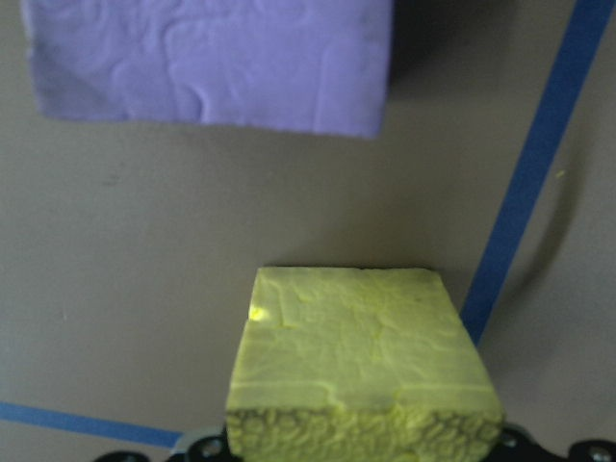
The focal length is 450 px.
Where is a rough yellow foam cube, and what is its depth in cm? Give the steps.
Pixel: (361, 371)
Edge pixels: (235, 364), (482, 364)
Size in the image = 482 - 235 = 247 px
Actual size: about 5.9 cm
Distance = focal length * actual size / size in the image = 450 * 5.9 / 247 = 10.7 cm
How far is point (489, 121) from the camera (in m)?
0.130
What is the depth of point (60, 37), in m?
0.071
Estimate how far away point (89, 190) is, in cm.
14.5
